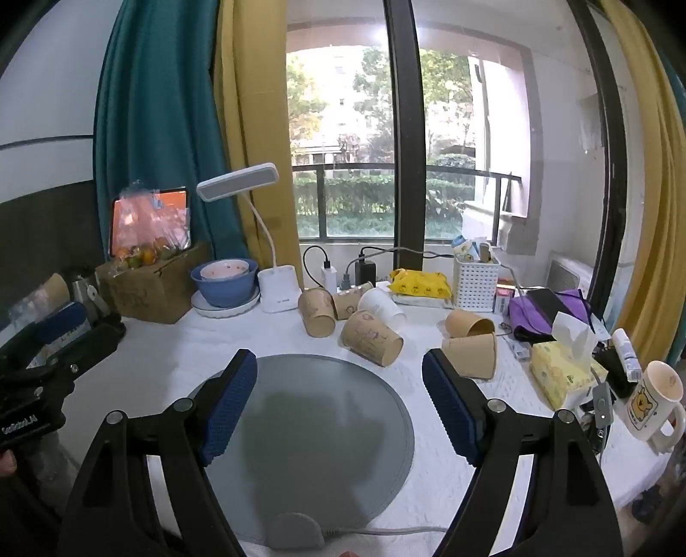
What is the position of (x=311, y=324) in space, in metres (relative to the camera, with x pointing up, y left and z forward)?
(-0.080, 0.050, 0.474)

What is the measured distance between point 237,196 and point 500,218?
2.168m

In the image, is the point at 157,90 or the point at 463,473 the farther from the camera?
the point at 157,90

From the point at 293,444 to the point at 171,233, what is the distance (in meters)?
0.565

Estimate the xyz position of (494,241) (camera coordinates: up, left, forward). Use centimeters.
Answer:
(34.4, -136.1, 202.2)

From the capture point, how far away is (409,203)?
644mm

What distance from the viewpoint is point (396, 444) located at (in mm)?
260

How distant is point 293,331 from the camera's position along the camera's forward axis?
506 millimetres

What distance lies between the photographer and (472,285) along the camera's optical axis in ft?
1.697

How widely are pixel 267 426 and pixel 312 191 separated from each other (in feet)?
6.347

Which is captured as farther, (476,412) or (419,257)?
(419,257)

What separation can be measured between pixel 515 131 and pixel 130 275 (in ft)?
8.632

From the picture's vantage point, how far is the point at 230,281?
53.0 cm

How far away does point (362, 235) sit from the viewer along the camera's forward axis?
212.5cm

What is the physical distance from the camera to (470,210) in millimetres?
2188

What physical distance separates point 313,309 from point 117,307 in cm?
53.1

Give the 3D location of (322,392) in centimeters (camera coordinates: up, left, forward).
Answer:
(-15.8, 2.4, 35.1)

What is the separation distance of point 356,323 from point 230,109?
0.511 metres

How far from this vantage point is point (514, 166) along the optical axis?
1779 mm

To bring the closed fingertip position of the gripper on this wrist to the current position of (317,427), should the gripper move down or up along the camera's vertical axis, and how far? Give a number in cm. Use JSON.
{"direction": "down", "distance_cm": 14.4}

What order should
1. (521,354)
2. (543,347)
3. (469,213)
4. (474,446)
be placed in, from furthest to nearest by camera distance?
(469,213)
(521,354)
(543,347)
(474,446)

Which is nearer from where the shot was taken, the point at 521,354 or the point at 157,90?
the point at 521,354

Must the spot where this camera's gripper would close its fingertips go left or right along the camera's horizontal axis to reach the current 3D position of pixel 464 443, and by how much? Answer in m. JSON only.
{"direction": "right", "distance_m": 0.040}

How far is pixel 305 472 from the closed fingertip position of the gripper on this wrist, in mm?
199

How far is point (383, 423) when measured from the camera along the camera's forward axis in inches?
11.54

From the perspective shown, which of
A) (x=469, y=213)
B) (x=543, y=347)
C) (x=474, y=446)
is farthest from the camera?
(x=469, y=213)

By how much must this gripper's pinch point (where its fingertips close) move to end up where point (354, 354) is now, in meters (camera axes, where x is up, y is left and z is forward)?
(-0.090, -0.025, 0.308)
